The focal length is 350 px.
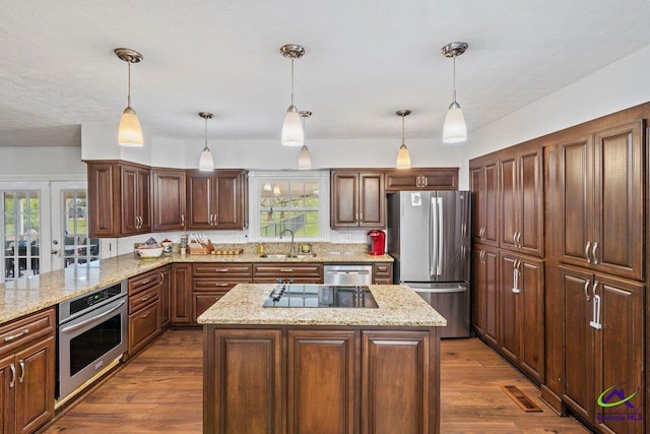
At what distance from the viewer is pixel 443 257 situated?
4.06 metres

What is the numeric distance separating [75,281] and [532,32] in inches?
152

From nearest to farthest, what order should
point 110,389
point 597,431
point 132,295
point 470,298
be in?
point 597,431 < point 110,389 < point 132,295 < point 470,298

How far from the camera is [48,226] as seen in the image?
4805mm

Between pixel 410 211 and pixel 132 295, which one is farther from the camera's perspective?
pixel 410 211

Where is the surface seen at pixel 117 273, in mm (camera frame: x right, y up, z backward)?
(-2018, -552, -3371)

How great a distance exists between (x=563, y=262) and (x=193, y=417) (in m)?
2.98

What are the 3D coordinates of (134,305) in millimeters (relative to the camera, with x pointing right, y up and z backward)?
(-1937, -899, -3529)

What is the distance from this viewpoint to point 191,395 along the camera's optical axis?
2.85 metres

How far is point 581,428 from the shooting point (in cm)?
242

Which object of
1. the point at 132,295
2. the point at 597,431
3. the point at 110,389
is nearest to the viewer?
the point at 597,431

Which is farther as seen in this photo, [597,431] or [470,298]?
[470,298]

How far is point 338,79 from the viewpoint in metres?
2.62

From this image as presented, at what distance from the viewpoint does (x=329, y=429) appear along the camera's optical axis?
2002 mm

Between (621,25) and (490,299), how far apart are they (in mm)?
2681

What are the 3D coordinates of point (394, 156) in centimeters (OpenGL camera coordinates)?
(97, 85, -484)

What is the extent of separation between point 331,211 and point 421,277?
1454 millimetres

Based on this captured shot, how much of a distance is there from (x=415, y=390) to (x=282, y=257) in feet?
8.99

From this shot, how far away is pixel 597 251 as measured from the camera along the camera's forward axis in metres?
2.25

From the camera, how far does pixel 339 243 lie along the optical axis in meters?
4.98

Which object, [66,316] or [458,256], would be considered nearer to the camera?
[66,316]

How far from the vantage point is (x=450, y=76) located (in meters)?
2.56

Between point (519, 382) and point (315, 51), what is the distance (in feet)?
10.5
